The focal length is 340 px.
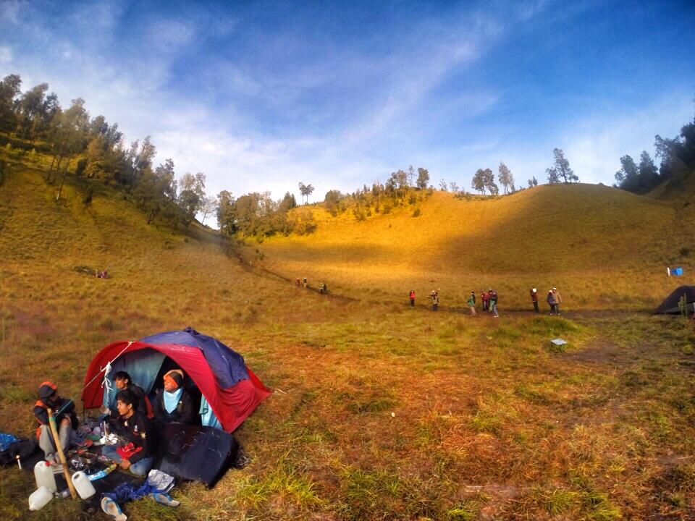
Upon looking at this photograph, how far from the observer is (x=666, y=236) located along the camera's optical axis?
53.0 metres

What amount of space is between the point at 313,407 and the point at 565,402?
644 centimetres

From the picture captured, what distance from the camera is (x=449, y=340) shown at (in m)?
16.1

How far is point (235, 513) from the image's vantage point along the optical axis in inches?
205

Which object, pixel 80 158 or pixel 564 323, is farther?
pixel 80 158

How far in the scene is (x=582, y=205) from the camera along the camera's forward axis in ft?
249

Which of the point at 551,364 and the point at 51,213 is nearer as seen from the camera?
the point at 551,364

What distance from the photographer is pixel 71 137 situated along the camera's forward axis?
187 feet

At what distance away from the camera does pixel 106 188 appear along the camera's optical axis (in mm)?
70750

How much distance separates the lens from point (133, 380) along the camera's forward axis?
8.89 metres

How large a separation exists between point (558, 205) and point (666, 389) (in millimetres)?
82975

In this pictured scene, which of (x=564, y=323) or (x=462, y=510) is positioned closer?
(x=462, y=510)

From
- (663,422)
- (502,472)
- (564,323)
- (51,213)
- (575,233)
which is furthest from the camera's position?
(575,233)

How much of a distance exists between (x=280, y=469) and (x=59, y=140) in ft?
239

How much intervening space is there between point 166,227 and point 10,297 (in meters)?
47.1

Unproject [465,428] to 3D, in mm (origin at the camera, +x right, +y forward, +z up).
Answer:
(2621, 7559, -3734)

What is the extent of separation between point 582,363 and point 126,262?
48.2 meters

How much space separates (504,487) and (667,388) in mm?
6566

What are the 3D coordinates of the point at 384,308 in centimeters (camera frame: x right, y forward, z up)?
(317, 2888, -410)

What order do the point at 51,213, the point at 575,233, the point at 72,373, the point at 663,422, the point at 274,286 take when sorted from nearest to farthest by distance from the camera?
the point at 663,422
the point at 72,373
the point at 274,286
the point at 51,213
the point at 575,233

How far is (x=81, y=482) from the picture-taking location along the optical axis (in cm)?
548

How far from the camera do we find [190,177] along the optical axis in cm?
7869

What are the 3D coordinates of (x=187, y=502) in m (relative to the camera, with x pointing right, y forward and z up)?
(-2.60, 5.51, -3.93)
